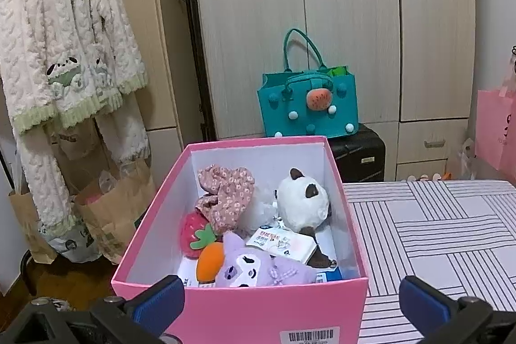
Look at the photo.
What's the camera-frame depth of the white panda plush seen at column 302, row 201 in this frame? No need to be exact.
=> roughly 16 inches
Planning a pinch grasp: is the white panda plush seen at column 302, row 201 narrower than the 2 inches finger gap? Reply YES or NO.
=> NO
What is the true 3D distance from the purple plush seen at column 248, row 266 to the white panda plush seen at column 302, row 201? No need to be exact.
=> roughly 5 inches
